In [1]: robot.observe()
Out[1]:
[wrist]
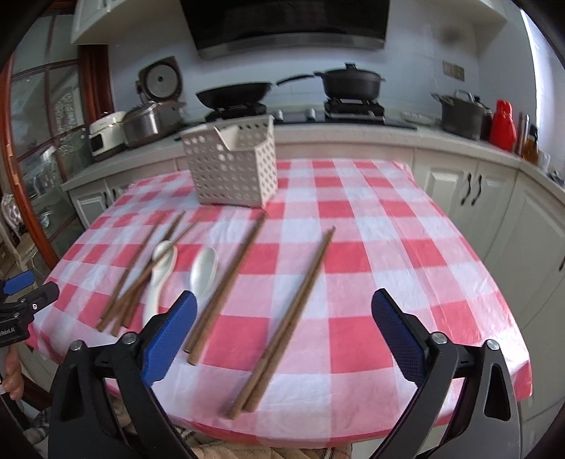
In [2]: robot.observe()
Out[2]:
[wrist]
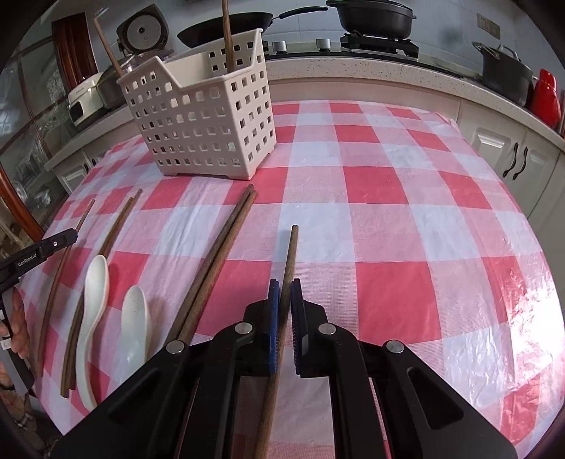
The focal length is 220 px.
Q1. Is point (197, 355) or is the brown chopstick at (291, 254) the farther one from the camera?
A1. the brown chopstick at (291, 254)

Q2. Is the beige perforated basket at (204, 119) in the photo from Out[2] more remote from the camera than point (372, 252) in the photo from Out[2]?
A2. yes

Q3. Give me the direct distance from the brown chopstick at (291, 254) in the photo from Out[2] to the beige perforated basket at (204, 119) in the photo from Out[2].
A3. 140 millimeters

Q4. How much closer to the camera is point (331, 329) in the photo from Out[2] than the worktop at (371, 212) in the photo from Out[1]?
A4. 261 millimeters

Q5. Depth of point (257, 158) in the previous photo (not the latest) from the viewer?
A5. 318 millimeters

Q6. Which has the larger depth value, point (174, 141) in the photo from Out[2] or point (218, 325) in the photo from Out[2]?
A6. point (174, 141) in the photo from Out[2]

